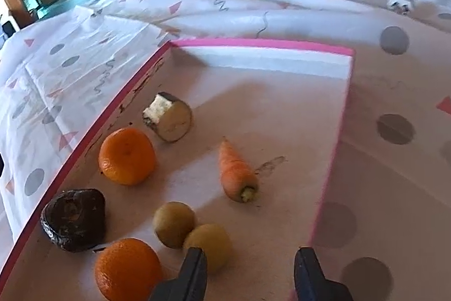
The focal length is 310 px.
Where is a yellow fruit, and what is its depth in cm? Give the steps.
Pixel: (210, 238)
Endpoints: (194, 230), (228, 260)
Apparent size = √((228 - 194)² + (260 - 230)²) = 45 px
Actual size ≈ 2.5 cm
Depth = focal length · actual size / apparent size = 310 · 2.5 / 45 = 17.2 cm
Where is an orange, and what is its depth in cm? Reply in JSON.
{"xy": [128, 270], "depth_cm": 14.5}
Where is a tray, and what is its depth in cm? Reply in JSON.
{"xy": [275, 96], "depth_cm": 24.8}
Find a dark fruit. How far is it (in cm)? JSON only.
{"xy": [72, 220], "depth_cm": 18.0}
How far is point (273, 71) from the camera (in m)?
0.267
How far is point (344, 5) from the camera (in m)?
0.293
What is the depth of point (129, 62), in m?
0.341
